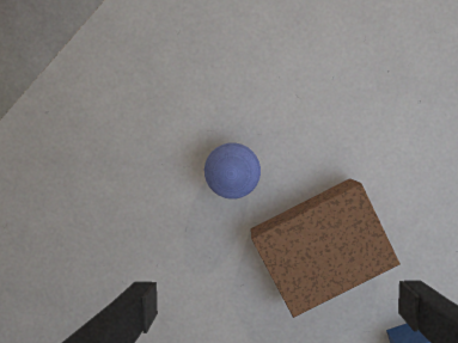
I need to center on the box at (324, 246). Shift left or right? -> Right.
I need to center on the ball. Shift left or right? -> Left.
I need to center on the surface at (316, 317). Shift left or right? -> Right.
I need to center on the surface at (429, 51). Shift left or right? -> Right.
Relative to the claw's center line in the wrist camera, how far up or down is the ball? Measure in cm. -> Up by 3.7 centimeters.
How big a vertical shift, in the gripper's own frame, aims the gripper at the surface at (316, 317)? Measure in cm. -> Down by 12.2 centimeters.
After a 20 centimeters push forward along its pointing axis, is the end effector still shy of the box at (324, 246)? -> No.
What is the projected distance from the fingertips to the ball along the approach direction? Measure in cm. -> Around 15.6 centimeters.
